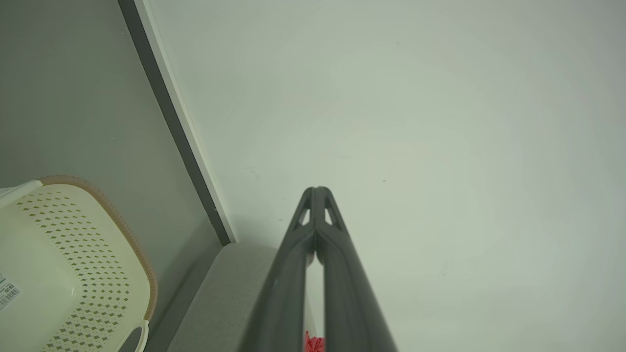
[request] whats closer to the camera point column 442, row 81 or point column 523, row 238
[reply] Point column 442, row 81
[request] Is point column 203, row 123 at less than 1300 millimeters from the camera? (Y/N)
[reply] Y
[request] Please give distance of point column 423, row 216 from point column 442, row 81.
[reply] 405 millimeters
[request] Give me the depth of point column 205, row 88.
[reply] 585 millimeters
[request] From the camera's point of view, which is nearer: point column 374, row 190 or point column 249, row 237?
[reply] Point column 374, row 190
